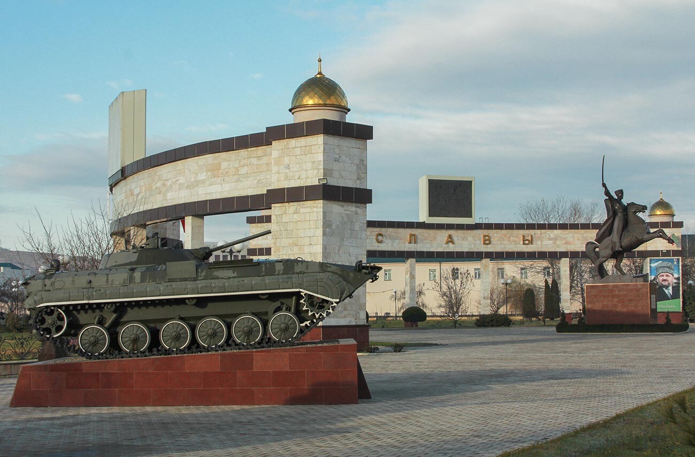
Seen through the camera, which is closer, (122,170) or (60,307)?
(60,307)

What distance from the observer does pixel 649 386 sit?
53.5 feet

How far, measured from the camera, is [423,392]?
15875 mm

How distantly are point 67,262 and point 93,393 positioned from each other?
17.8m

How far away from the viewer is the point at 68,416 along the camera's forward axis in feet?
44.1

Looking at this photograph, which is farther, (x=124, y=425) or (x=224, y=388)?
(x=224, y=388)

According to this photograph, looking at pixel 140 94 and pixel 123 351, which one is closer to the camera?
pixel 123 351

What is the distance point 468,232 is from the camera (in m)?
52.3

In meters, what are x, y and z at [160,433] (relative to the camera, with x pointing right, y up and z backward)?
(-2.68, -2.93, -11.41)

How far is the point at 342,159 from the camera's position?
1002 inches

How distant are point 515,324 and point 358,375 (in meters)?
44.3

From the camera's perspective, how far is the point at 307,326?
15.5 m

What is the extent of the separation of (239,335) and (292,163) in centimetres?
1116

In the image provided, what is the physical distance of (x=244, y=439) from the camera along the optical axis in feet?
35.4

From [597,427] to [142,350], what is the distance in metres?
8.67

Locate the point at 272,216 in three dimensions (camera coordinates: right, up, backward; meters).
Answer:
(-2.42, 0.38, -25.91)

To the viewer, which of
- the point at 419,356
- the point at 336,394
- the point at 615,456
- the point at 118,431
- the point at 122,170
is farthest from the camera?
the point at 122,170

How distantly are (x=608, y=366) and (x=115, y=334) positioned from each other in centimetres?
1256

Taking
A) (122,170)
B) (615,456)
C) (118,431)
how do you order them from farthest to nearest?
(122,170) → (118,431) → (615,456)

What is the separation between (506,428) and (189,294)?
680 centimetres

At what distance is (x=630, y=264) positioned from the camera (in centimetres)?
7431

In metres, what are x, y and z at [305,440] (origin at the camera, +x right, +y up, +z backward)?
(-0.56, -2.83, -10.63)

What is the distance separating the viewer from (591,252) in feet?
133
